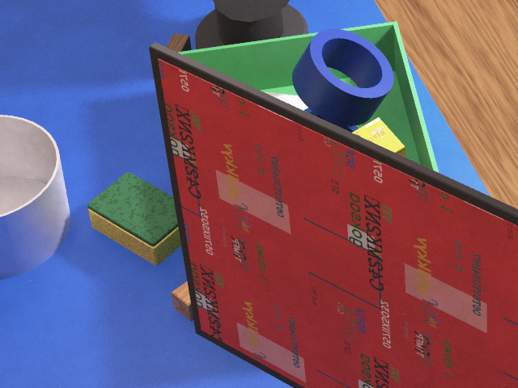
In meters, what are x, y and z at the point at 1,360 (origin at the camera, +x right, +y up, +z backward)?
(-0.271, -0.176, -1.896)

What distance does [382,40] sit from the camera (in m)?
2.135

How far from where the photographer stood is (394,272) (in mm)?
1462

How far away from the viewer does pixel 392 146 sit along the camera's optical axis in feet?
6.335

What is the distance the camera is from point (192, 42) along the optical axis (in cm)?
224.6

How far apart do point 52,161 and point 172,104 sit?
0.533m

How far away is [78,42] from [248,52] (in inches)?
10.11

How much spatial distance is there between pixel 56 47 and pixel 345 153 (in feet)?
3.039

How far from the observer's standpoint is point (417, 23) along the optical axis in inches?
146.01

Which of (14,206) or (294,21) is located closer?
(14,206)

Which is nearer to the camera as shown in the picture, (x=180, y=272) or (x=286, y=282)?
(x=286, y=282)

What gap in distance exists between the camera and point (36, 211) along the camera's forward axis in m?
1.940

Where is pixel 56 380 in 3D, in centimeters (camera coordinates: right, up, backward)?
(-21.0, -19.3, -187.0)

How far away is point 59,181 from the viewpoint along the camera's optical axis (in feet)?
6.469

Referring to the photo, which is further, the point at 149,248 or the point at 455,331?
the point at 149,248

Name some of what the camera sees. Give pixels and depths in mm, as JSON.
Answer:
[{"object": "sponge", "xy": [137, 217], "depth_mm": 1978}]

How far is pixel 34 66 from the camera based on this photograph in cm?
223.8

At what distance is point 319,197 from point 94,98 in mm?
770
